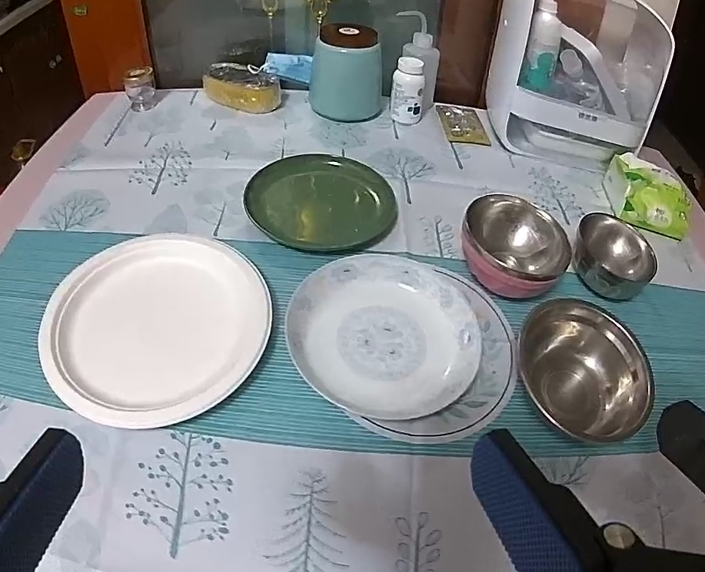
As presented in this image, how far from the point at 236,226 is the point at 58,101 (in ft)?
5.555

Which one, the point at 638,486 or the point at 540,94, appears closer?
the point at 638,486

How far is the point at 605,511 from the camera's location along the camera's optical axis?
0.344 m

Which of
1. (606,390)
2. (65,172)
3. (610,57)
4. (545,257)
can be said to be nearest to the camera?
(606,390)

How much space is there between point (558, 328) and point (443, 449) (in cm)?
16.7

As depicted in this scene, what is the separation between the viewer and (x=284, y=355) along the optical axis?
0.419 meters

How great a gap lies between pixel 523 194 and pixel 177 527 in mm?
576

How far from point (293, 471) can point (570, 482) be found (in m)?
0.243

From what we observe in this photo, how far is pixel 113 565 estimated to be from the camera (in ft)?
0.904

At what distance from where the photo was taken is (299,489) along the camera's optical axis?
13.39 inches

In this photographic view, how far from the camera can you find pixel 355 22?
2.340 ft

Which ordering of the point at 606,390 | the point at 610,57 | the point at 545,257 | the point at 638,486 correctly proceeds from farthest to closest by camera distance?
1. the point at 610,57
2. the point at 545,257
3. the point at 606,390
4. the point at 638,486

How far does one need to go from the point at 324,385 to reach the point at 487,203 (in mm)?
260

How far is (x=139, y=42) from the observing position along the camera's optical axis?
0.691m

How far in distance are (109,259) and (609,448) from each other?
540 millimetres

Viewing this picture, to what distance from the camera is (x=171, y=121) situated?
0.676 m

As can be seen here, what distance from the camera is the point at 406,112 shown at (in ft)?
2.289

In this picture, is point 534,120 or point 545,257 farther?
point 534,120

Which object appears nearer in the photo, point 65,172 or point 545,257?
point 545,257

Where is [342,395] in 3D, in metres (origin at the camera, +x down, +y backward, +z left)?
(0.093, -0.395, 0.007)

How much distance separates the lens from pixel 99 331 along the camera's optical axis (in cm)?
40.9

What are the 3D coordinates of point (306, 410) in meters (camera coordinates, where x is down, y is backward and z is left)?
(0.104, -0.386, 0.037)

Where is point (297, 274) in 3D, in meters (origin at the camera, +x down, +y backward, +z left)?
(-0.012, -0.486, 0.056)
